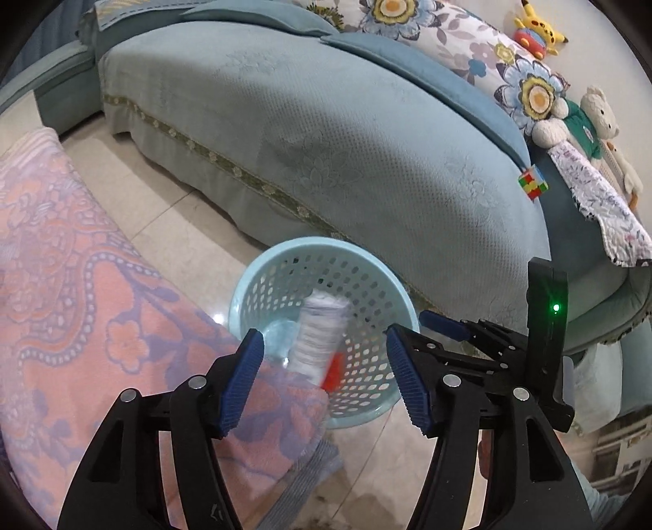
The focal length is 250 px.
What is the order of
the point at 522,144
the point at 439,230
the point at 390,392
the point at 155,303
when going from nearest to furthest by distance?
the point at 155,303, the point at 390,392, the point at 439,230, the point at 522,144

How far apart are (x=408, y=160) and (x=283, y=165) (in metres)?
0.22

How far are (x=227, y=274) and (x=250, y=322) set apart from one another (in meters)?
0.25

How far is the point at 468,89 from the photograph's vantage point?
473 millimetres

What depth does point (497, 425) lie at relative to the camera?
6.0 cm

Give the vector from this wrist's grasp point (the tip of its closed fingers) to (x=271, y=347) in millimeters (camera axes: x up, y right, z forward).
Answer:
(-119, -108, 340)

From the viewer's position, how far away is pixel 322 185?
1.354 feet

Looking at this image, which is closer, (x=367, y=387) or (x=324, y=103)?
(x=324, y=103)

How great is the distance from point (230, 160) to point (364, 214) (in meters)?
0.30

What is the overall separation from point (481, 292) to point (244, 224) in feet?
1.76

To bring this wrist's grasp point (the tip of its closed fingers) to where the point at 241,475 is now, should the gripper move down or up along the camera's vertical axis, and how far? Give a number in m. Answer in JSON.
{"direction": "down", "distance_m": 0.067}

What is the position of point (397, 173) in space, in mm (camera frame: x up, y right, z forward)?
(139, 103, 334)

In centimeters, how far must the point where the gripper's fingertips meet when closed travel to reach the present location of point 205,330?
6.8

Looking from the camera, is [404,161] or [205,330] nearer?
[205,330]

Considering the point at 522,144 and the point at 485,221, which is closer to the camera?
the point at 485,221

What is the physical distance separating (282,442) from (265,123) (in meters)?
0.43

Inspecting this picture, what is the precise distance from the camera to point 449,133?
0.38 metres

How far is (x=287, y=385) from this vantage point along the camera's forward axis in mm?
130

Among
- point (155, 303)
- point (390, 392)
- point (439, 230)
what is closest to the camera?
point (155, 303)

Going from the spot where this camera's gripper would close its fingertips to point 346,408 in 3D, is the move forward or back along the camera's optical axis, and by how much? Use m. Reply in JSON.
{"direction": "forward", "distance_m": 0.188}

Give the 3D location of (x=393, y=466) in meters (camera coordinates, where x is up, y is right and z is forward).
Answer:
(-0.472, 0.161, 0.453)

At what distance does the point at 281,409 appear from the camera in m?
0.12

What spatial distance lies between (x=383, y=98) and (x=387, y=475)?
799mm

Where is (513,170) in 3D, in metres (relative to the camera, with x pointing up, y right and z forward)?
(0.235, 0.443, 0.437)

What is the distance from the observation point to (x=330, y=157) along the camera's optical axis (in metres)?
0.36

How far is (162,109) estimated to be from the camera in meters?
0.43

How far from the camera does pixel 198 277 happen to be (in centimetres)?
54.1
